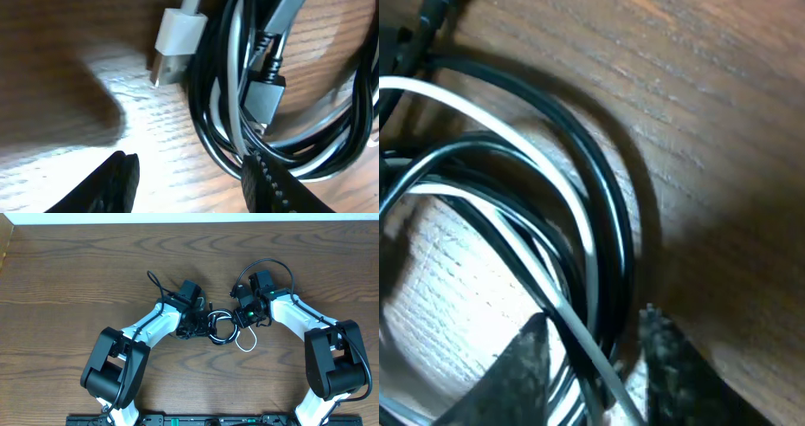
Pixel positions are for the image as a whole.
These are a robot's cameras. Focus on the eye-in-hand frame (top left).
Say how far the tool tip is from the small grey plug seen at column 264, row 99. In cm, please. About 3.8 centimeters
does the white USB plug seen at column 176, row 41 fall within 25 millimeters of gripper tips No
